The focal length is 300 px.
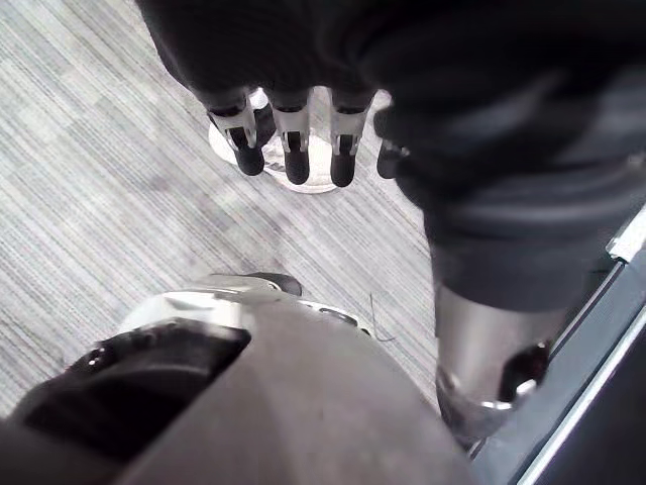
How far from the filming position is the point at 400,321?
60.1 cm

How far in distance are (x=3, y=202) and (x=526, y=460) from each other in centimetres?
99.5

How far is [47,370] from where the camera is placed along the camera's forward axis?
0.518 metres

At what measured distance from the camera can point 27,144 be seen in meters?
0.531

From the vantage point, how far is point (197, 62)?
0.082 meters

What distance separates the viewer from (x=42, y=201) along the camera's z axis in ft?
1.740

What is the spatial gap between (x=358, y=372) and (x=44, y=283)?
644 millimetres

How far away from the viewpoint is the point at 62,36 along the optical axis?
55.0 cm

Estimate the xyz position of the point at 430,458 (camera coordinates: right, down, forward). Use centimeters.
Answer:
(3.6, 7.6, 11.3)

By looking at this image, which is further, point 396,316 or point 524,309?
point 396,316

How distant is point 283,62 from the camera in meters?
0.079

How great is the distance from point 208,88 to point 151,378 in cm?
9.3

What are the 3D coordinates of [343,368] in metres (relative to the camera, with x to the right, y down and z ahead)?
(0.005, 0.046, 0.120)

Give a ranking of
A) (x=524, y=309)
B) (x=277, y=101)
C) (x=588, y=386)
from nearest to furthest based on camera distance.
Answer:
(x=524, y=309) < (x=277, y=101) < (x=588, y=386)

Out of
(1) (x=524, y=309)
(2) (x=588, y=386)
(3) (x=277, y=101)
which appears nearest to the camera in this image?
(1) (x=524, y=309)

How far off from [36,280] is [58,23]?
1.531ft

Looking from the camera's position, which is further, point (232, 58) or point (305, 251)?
point (305, 251)

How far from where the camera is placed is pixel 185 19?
7.1cm

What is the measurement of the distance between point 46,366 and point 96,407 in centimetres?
62.0

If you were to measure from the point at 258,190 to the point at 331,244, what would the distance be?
0.567 feet

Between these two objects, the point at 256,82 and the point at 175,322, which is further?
the point at 175,322

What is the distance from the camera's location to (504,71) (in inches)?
1.91

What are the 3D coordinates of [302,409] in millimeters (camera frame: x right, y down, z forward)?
(-9, 50, 96)
